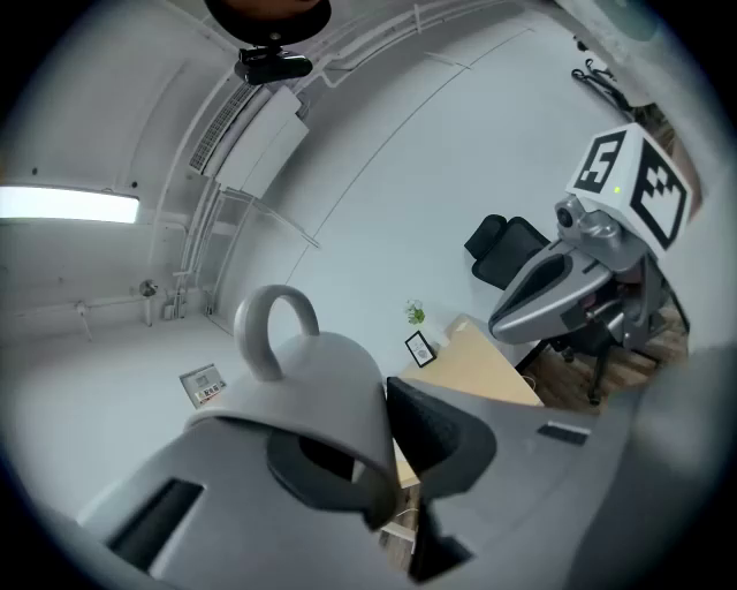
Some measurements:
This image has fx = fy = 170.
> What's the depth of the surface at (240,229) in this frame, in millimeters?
approx. 1657 millimeters
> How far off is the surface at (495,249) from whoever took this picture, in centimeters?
approx. 93.4 centimeters
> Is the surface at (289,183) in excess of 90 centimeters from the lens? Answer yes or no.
yes
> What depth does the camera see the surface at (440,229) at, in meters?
approx. 1.168 meters
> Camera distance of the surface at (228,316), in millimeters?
approx. 1958 millimeters
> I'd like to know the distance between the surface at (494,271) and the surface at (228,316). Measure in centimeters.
approx. 289.4 centimeters
